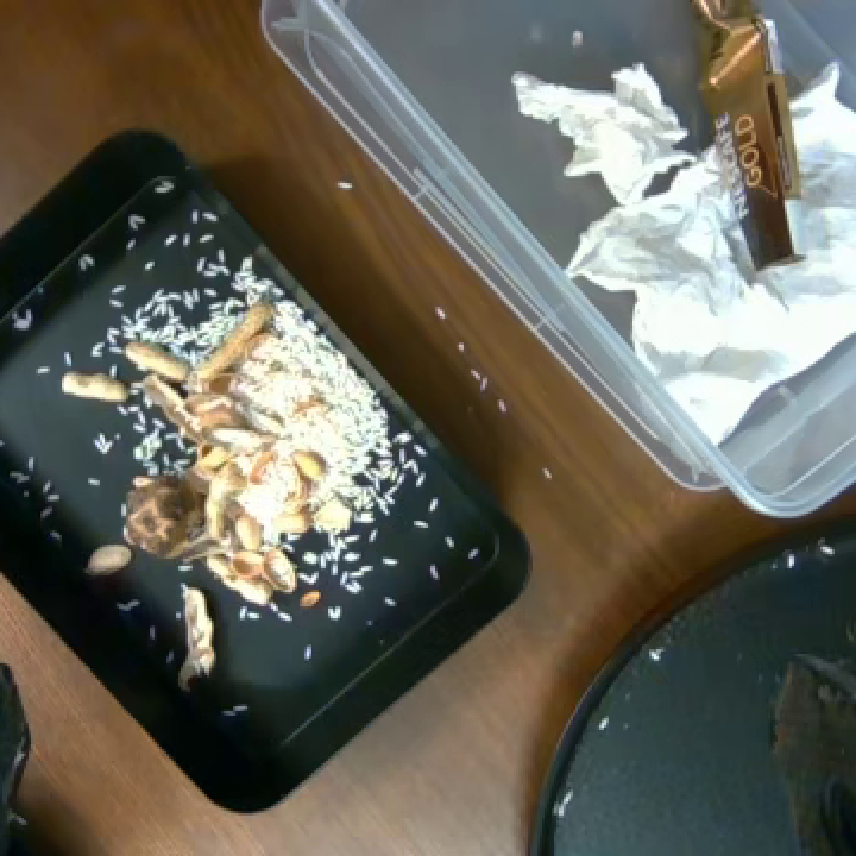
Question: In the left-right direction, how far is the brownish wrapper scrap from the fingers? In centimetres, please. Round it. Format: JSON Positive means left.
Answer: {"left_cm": -15}

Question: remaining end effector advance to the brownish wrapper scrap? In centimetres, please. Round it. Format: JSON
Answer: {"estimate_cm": 30}

